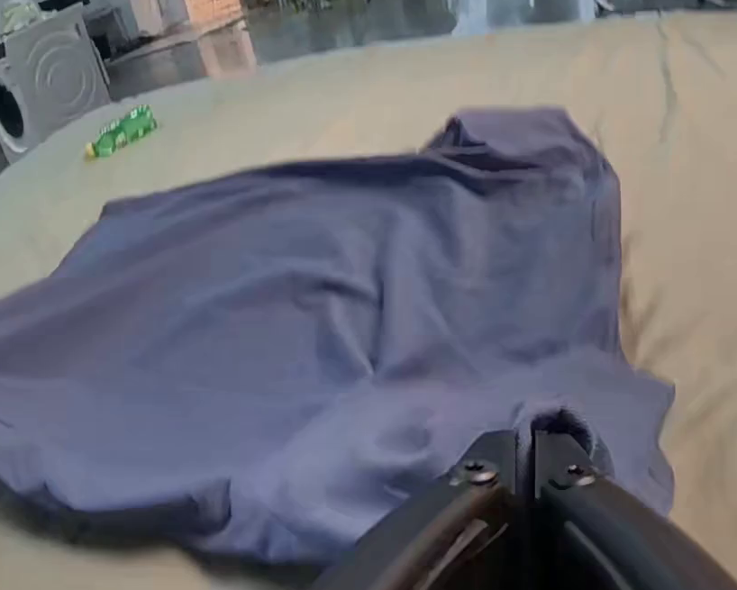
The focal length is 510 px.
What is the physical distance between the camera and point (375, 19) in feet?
13.279

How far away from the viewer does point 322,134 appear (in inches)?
26.97

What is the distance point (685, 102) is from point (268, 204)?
19.82 inches

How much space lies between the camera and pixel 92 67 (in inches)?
103.39

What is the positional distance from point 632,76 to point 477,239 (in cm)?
41.4

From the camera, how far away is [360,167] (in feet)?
1.687

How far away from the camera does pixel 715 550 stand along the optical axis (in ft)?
0.607

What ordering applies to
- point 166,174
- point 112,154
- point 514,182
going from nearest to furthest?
point 514,182
point 166,174
point 112,154

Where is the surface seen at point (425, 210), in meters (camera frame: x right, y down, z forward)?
(0.050, -0.076, 0.454)

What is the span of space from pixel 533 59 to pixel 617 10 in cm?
261.3

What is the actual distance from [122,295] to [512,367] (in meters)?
0.374

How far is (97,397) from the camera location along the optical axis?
0.381m

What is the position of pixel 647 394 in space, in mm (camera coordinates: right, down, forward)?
(148, 59, 248)

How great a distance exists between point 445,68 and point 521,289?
0.582 m

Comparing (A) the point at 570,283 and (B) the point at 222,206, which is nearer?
(A) the point at 570,283

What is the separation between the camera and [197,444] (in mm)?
326

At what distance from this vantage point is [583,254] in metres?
0.356

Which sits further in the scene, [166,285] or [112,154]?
[112,154]

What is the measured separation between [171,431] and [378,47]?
93.4cm

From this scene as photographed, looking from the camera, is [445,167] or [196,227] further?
[196,227]

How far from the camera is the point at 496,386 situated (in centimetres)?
28.3

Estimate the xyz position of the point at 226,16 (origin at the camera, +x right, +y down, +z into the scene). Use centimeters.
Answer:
(-225.6, -377.4, 653.8)

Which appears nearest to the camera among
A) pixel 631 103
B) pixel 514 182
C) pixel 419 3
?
pixel 514 182
